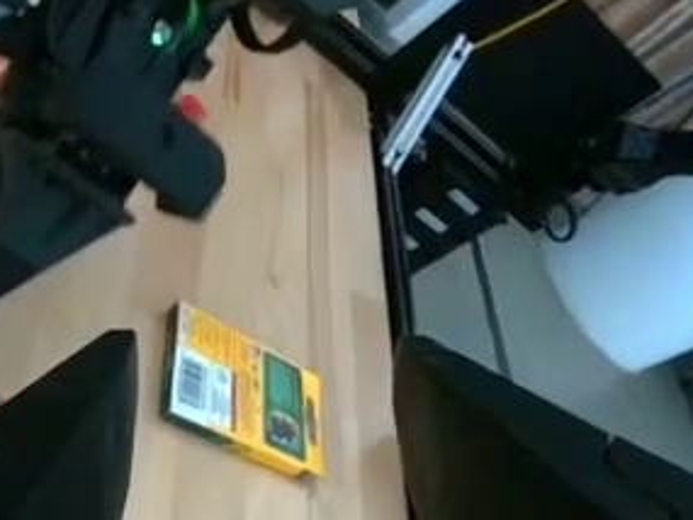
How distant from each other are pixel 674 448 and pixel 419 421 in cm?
402.6

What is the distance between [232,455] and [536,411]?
0.37 meters

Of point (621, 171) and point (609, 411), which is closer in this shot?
point (621, 171)

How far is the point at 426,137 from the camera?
2.972 ft

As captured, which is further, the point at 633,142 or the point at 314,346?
the point at 633,142

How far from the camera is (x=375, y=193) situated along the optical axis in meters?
0.75

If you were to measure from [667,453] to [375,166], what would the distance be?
3292 mm

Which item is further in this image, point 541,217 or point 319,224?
point 541,217

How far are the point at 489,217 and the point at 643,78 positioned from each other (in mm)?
3175

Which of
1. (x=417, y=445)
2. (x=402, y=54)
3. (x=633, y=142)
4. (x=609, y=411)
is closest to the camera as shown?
(x=417, y=445)

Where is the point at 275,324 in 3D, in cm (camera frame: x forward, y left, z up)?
(52.6, 4.9, -4.2)

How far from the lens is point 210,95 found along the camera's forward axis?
1.996 ft

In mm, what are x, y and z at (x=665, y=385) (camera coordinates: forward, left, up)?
(4182, -1493, -597)

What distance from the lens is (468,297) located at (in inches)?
117.56

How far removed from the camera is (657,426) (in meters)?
3.79

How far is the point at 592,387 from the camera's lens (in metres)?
3.44

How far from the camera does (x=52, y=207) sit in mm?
281

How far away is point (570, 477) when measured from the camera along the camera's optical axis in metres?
0.07

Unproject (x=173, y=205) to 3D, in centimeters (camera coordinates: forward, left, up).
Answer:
(25.6, 5.8, 1.8)

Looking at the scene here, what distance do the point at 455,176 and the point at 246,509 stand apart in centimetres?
59.4

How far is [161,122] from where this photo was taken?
0.25m

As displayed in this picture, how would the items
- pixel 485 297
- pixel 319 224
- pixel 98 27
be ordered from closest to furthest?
pixel 98 27 < pixel 319 224 < pixel 485 297
